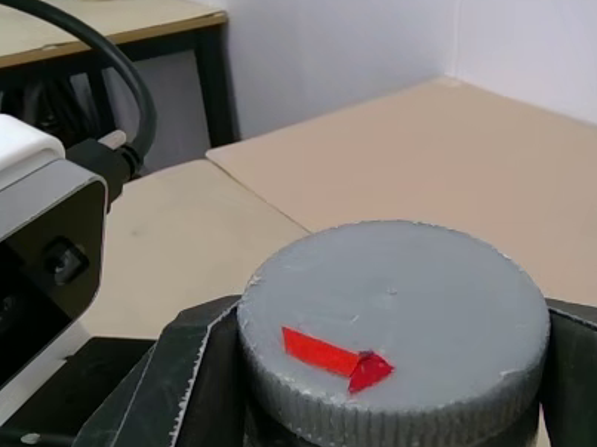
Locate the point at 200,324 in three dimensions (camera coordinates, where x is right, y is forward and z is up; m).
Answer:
(-0.013, 0.082, -0.014)

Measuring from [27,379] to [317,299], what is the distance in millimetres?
100

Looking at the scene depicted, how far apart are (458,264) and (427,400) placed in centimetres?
3.0

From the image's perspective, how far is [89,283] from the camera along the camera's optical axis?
0.144m

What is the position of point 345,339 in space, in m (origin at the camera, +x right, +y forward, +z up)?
(0.007, 0.081, -0.016)

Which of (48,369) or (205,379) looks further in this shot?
(48,369)

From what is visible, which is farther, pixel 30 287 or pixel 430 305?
pixel 30 287

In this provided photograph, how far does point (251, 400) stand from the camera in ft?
0.281

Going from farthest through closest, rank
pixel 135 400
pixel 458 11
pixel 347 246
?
pixel 458 11
pixel 347 246
pixel 135 400

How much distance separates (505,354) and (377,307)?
0.065ft

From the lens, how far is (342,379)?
0.246 feet

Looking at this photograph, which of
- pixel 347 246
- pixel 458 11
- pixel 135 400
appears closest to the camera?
pixel 135 400

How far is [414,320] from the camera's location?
8.4 cm

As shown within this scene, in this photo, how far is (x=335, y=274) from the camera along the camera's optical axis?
0.094 meters

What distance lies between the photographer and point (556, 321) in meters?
0.086

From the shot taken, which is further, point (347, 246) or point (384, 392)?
point (347, 246)

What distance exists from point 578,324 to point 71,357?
135mm

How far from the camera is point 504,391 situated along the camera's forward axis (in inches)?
2.87

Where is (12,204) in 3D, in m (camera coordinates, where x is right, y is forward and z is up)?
(-0.057, 0.122, 0.004)

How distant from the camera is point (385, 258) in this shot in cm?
9.8

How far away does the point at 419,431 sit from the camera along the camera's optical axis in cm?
7.1

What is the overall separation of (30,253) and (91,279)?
0.022m
